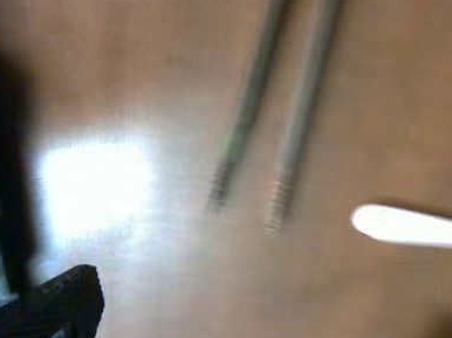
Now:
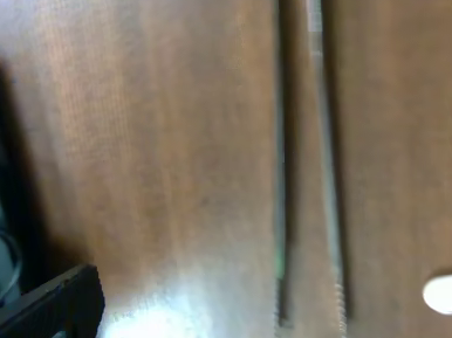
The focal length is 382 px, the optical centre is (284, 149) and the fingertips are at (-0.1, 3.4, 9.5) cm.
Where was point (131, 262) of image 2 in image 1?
[77, 97]
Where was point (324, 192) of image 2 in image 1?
[296, 88]
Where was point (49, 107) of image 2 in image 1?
out of view
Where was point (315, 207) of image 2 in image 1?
[283, 101]
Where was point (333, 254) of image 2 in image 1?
[283, 154]
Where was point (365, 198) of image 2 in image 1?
[335, 109]
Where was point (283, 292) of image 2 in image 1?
[228, 174]
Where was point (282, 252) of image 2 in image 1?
[237, 136]
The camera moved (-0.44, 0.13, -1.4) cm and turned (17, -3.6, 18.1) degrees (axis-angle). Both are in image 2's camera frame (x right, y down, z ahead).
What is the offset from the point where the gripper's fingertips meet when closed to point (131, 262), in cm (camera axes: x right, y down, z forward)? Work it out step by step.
Same point in image 1: (77, 97)
Lens distortion: small
Corrected for the turn = (77, 97) rotated by (-17, 3.6, -18.1) degrees = (114, 273)
Shift in x = 114 - 131 = -17 px
Pixels from centre = 114 - 284 = -170 px
Depth = (focal length × move right - pixels from centre × move ahead) / shift = (382 × (-0.44) - (-170) × (-1.4)) / (-17) = (-168.08 - 238) / (-17) = -406.08 / (-17) = 23.9 cm
Right of the camera = (x - centre x) × depth / focal length = (131 - 284) × 23.9 / 382 = -9.6 cm
Down from the camera = (y - centre y) × depth / focal length = (262 - 149) × 23.9 / 382 = 7.1 cm
Offset = (right, down, depth) - fingertips = (-9.6, 7.1, 23.9) - (-0.1, 3.4, 9.5) = (-9.5, 3.7, 14.4) cm
Between the fingers? no
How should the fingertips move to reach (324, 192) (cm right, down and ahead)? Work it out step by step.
Same point in image 1: (296, 88)
Lens distortion: small
Corrected for the turn = (296, 88) rotated by (-17, 3.6, -18.1) degrees = (318, 196)
Shift in x = 318 - 324 = -6 px, too small to triangulate
Depth by eye ≈ 22.2 cm
Right of the camera = (x - centre x) × depth / focal length = (324 - 284) × 22.2 / 382 = 2.3 cm
Down from the camera = (y - centre y) × depth / focal length = (192 - 149) × 22.2 / 382 = 2.5 cm
Offset = (right, down, depth) - fingertips = (2.3, 2.5, 22.2) - (-0.1, 3.4, 9.5) = (2.4, -0.9, 12.7) cm
Between the fingers? no
